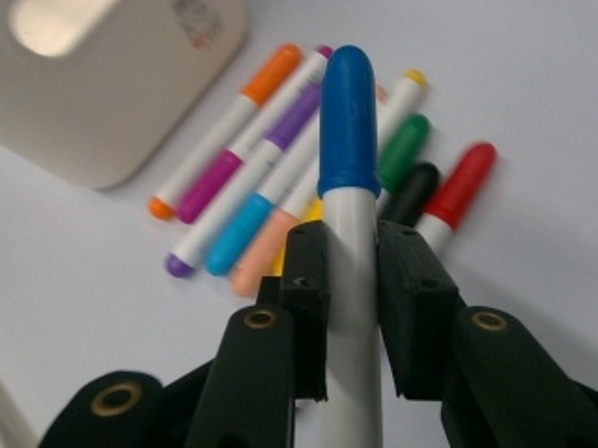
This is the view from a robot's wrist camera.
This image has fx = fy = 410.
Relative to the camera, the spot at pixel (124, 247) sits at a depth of 248 millimeters.
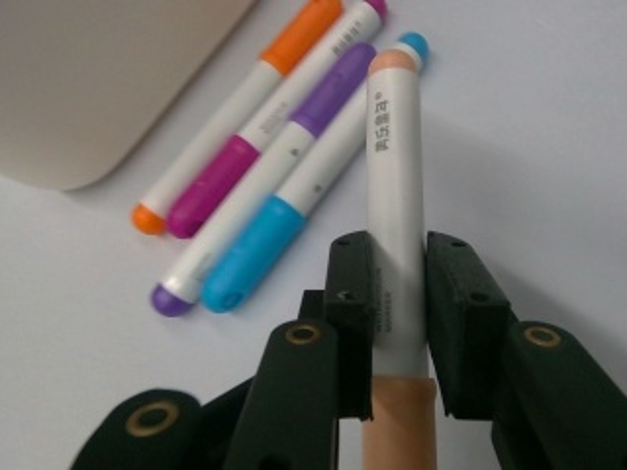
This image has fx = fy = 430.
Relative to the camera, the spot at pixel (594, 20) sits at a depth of 163 millimeters.
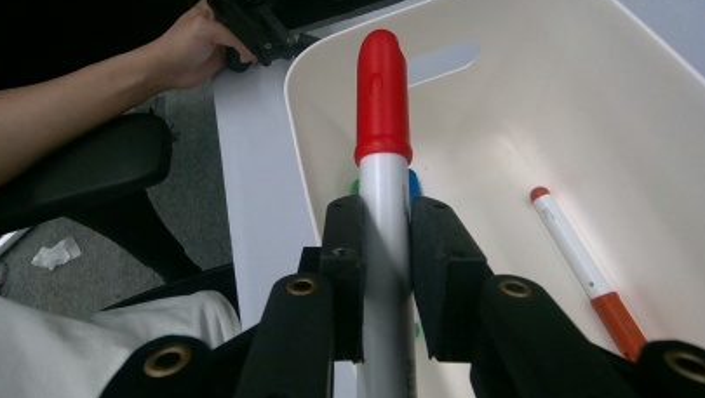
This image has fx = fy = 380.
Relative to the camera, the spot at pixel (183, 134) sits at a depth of 1337 millimeters.
